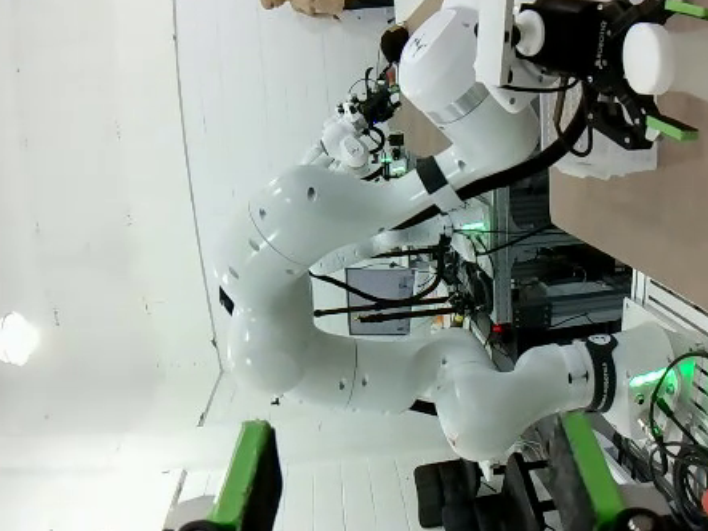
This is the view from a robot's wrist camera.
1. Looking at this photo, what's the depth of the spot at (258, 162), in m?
~4.318 metres.
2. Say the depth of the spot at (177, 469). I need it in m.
~3.781 metres.
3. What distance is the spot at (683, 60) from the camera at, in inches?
~13.4 inches.
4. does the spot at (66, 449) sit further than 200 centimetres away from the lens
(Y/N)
Y.
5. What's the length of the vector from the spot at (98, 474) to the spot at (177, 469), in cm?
~59.8 centimetres.
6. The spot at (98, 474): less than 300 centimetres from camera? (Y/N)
N.
